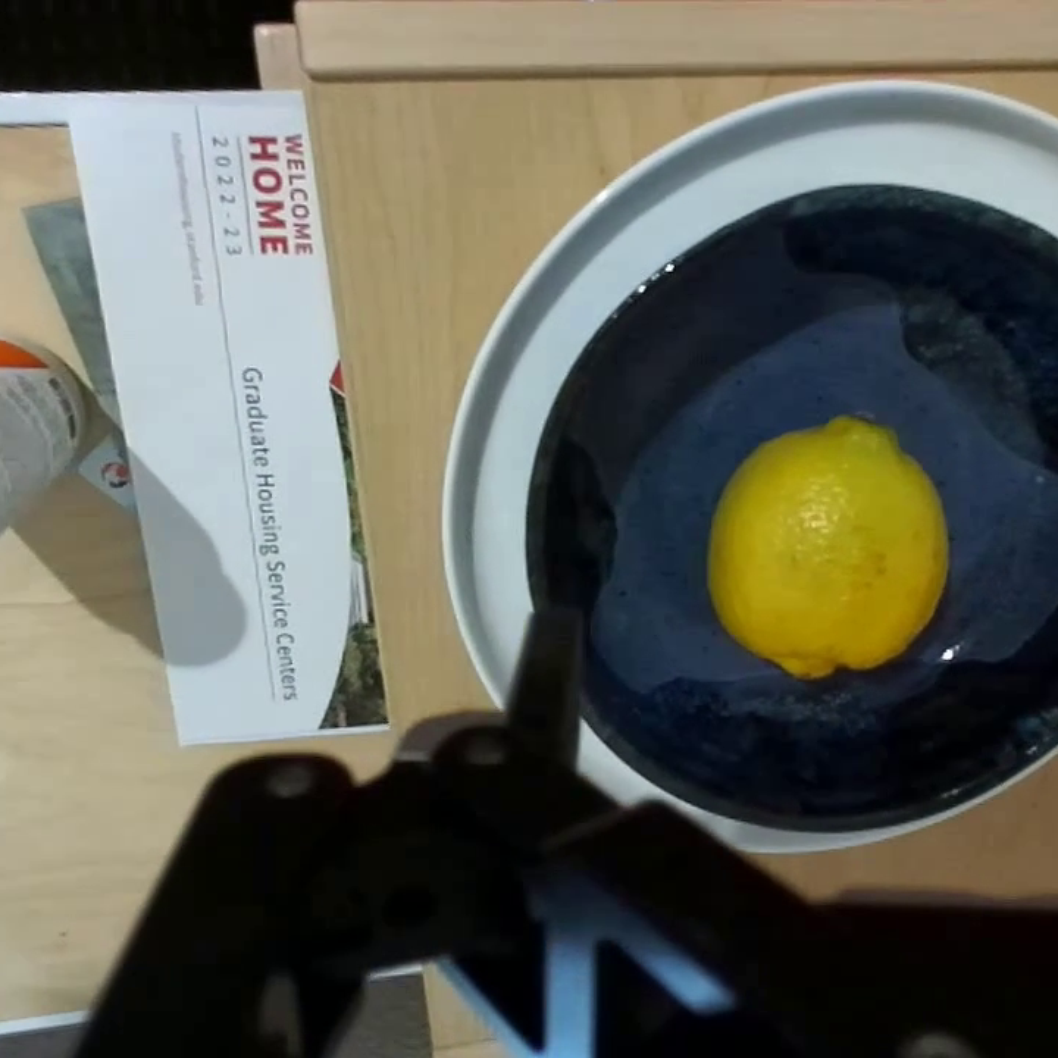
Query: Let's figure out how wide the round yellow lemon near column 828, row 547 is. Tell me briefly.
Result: The round yellow lemon near column 828, row 547: about 6.8 centimetres.
